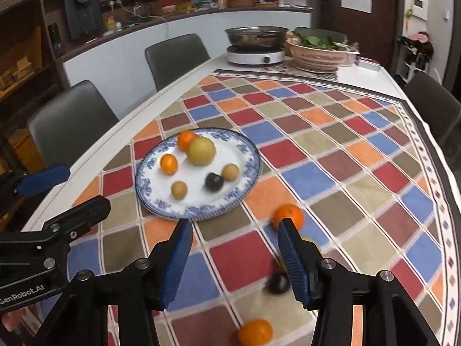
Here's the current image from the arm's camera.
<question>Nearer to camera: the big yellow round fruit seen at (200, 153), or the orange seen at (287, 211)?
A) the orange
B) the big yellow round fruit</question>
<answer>A</answer>
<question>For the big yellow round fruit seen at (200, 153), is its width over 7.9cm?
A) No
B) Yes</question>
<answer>A</answer>
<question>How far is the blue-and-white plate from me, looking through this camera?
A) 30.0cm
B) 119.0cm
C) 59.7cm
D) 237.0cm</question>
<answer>A</answer>
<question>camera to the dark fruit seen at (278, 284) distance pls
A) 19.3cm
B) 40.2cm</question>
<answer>A</answer>
